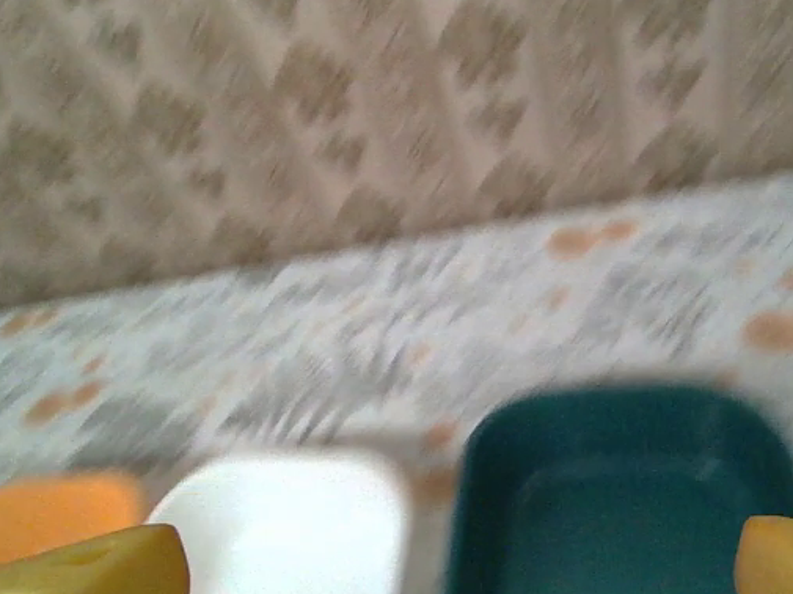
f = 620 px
Left or right: which way must the jaws travel to line up with the dark teal plastic tray at [605, 500]? Answer in JSON. -> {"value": "right"}
Left or right: which way must the jaws travel to line up with the white tray at [291, 538]? Answer in JSON. -> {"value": "left"}
Ignoring left-right and up-down, how far ahead of the fingers along the gripper's axis is the dark teal plastic tray at [605, 500] (centimeters)? Answer in JSON. -> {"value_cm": 20.5}
